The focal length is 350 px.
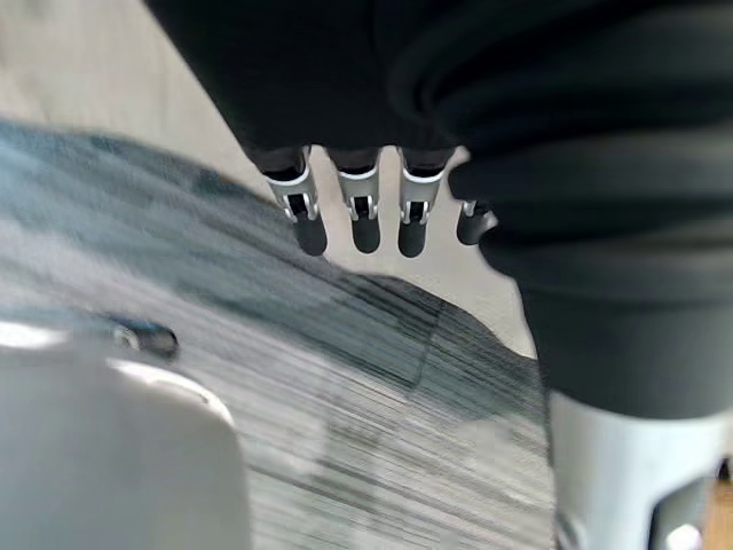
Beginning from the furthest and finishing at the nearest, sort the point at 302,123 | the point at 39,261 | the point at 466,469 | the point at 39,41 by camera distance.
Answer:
the point at 466,469 > the point at 39,261 > the point at 39,41 > the point at 302,123

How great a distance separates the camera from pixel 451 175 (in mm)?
67

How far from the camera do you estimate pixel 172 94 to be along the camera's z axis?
296mm

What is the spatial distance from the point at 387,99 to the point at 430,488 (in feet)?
2.107

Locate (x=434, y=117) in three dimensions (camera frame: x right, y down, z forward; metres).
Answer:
(0.011, -0.031, 0.064)

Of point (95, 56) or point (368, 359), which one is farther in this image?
point (368, 359)

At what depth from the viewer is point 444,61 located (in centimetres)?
5.4

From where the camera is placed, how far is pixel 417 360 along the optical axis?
60.8 cm

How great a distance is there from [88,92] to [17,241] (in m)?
0.271

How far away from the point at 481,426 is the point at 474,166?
2.161ft

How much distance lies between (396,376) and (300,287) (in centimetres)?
22.1

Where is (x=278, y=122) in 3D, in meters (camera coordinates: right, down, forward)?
(-0.022, -0.036, 0.077)

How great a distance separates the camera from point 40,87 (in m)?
0.301

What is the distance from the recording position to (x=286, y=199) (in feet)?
0.455

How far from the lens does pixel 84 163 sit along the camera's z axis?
47.5cm

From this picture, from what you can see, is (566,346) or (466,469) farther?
(466,469)

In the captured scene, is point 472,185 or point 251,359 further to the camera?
point 251,359

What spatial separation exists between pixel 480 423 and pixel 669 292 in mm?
651

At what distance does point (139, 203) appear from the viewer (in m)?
0.495

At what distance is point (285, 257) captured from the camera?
558mm

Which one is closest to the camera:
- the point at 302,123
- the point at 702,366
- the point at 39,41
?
the point at 702,366

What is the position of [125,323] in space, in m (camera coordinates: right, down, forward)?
(-0.336, 0.051, 0.466)

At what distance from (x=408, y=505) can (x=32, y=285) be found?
61.7 cm
